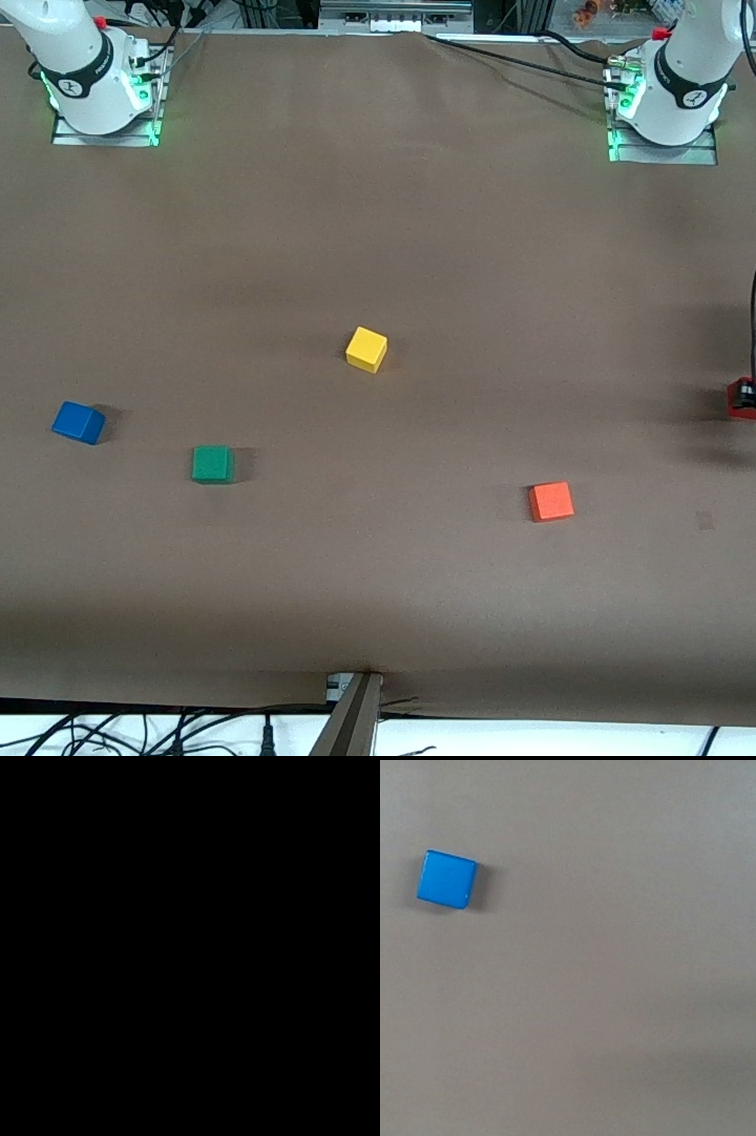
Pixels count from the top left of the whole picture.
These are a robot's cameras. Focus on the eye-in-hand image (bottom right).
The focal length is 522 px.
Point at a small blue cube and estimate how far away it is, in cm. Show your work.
Location: (447, 878)
Opposite edges: (421, 873), (474, 887)
Apparent size = sqrt((474 - 421)^2 + (887 - 873)^2) = 55 px
Physical size ≈ 5.4 cm
Depth = focal length * physical size / apparent size = 522 * 5.4 / 55 = 51.3 cm
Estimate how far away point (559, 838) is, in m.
0.549
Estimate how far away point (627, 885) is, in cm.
55.4
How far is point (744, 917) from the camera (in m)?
0.553
